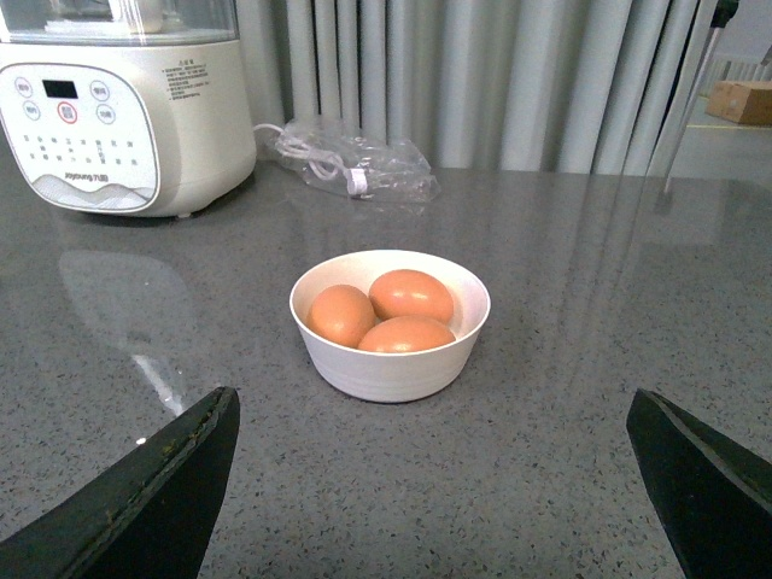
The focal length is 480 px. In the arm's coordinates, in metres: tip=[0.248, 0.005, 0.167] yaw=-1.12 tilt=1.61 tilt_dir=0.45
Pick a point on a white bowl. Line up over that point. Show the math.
White bowl: pixel (392, 368)
Going straight down, the gripper lands: below the picture
Offset right in the picture ≈ -0.008 m
Offset up in the picture ≈ 0.122 m
Picture right, in the arm's axes = (cos(yaw), sin(yaw)) = (cos(-1.12), sin(-1.12)) = (0.436, -0.900)
Picture up, in the arm's axes = (-sin(yaw), cos(yaw)) = (0.900, 0.436)
Move = offset right × picture right + offset up × picture up = -0.008 × (0.436, -0.900) + 0.122 × (0.900, 0.436) = (0.106, 0.060) m
Target = tip + move = (0.248, 0.005) + (0.106, 0.060) = (0.354, 0.065) m
Distance to move = √(0.106² + 0.060²) = 0.122 m
Lined up already (within 0.02 m)? 0.122 ≥ 0.02, so no
